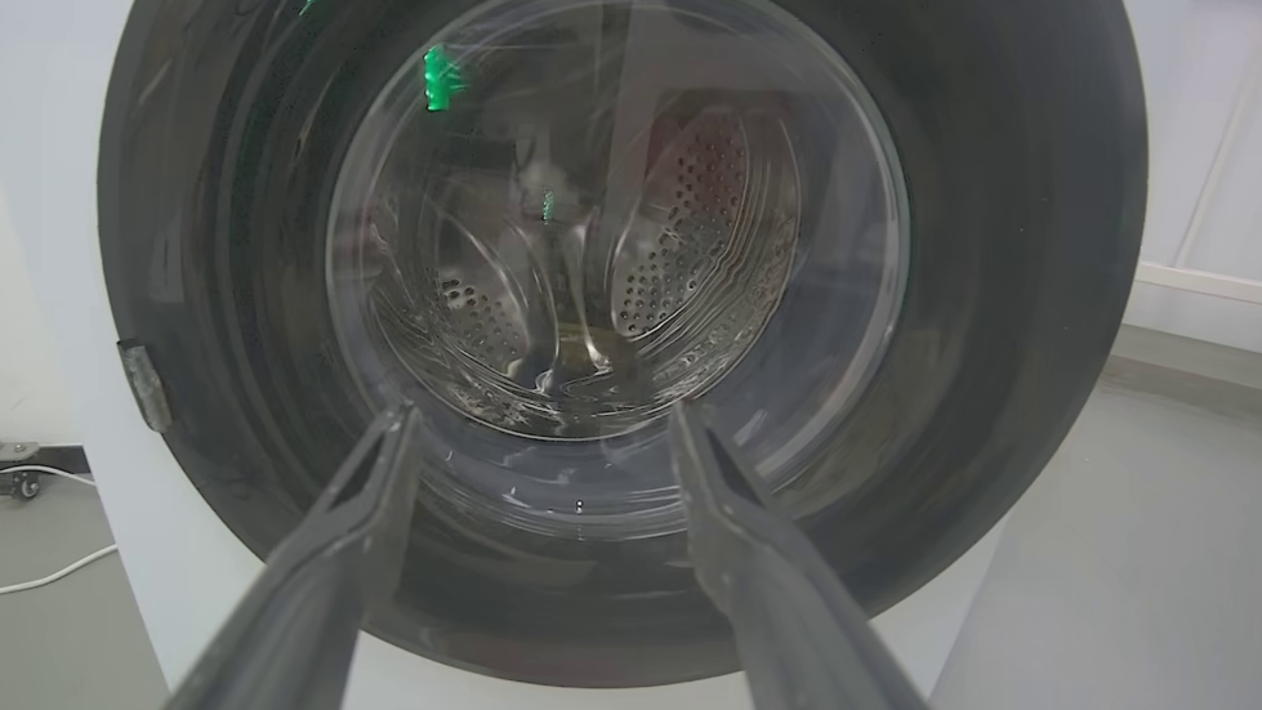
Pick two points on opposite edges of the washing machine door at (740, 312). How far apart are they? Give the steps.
Actual span ≈ 49.1 cm
Edges: (112, 312), (1123, 312)
Apparent span = 1123 − 112 = 1011 px
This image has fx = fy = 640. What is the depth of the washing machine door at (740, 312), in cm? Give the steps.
Distance = focal length × actual span ÷ apparent span = 640 × 49.1 ÷ 1011 = 31.1 cm
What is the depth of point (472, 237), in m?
0.39
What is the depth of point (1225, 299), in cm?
144.9
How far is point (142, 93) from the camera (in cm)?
26.5
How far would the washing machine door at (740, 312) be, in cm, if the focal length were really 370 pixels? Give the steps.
Distance = focal length × actual span ÷ apparent span = 370 × 49.1 ÷ 1011 = 18.0 cm
